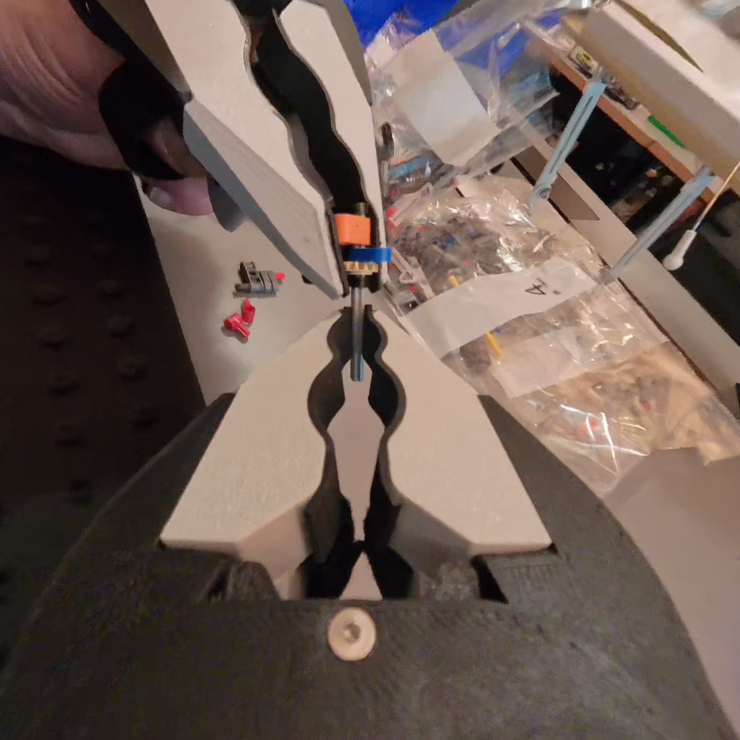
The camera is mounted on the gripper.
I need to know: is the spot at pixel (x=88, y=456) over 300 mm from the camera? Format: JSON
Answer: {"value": false}
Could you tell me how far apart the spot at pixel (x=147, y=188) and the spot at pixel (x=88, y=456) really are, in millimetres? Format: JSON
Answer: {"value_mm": 128}
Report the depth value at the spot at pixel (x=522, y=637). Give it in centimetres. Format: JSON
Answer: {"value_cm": 5.1}
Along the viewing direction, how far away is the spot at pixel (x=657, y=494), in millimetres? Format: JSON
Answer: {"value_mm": 312}
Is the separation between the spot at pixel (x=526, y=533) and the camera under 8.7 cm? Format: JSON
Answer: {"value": true}
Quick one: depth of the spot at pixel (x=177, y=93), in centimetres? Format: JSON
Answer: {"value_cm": 10.0}
